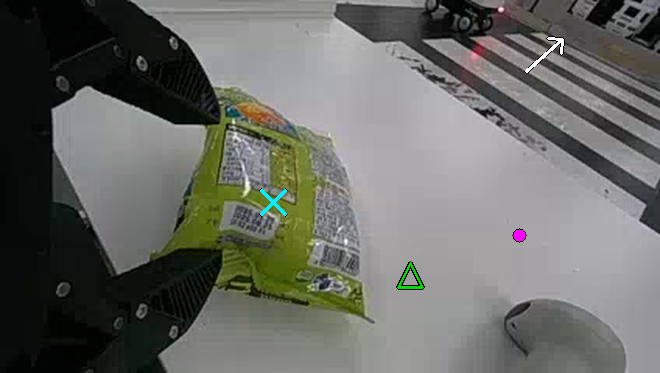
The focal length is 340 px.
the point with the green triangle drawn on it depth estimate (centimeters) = 31.4
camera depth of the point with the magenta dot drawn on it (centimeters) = 39.9
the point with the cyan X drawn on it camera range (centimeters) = 23.2
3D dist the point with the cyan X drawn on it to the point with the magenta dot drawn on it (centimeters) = 31.3
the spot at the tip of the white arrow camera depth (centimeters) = 546.6
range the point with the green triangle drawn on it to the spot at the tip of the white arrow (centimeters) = 677.3
